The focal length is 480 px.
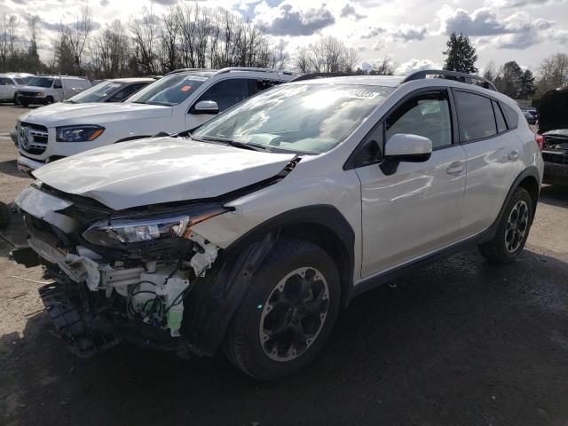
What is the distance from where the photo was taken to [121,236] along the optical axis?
2412mm

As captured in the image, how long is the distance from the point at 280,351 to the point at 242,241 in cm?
77

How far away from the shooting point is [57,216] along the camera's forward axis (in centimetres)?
268

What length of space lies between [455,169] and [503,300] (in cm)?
135

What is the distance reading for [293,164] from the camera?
9.46 ft

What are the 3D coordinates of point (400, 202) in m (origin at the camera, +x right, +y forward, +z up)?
(0.81, 3.36, 0.07)

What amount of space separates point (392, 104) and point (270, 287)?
65.5 inches

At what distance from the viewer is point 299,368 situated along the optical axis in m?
2.98

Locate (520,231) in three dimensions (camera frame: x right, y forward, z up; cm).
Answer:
(254, 516, -20)

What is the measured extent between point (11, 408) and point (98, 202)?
1.23 meters

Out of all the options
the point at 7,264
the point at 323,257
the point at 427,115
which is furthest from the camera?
the point at 7,264

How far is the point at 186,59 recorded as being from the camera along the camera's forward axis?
5003cm

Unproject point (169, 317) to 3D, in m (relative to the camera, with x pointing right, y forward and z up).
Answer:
(-0.59, 2.46, -0.53)

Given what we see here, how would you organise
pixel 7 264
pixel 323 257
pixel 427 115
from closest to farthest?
1. pixel 323 257
2. pixel 427 115
3. pixel 7 264

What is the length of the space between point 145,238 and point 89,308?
25.3 inches

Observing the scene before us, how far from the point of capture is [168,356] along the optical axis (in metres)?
3.18

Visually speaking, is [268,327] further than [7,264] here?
No

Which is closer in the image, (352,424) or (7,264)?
(352,424)

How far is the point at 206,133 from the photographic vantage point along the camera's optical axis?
3.96m

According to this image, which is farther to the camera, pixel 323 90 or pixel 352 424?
pixel 323 90

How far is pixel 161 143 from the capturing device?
3.63 metres

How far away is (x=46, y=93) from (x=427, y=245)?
2973 centimetres

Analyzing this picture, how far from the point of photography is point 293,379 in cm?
300
